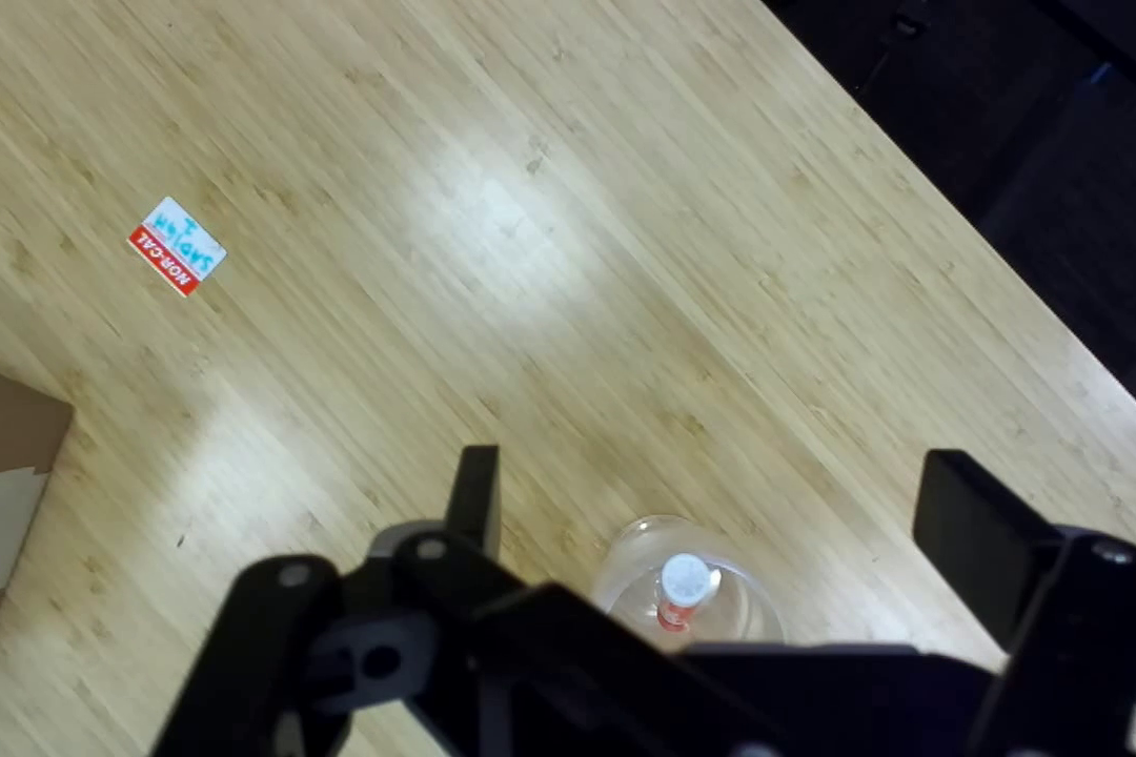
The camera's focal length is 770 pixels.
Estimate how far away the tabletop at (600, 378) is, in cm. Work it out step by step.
True span ≈ 64.0 cm
Edges: (20, 378), (1114, 378)
Span in pixels = 1114 - 20 = 1094 px
Distance from the camera = focal length · true span / span in pixels = 770 · 64.0 / 1094 = 45.0 cm
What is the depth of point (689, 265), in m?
0.446
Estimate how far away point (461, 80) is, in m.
0.450
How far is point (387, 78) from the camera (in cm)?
45.2
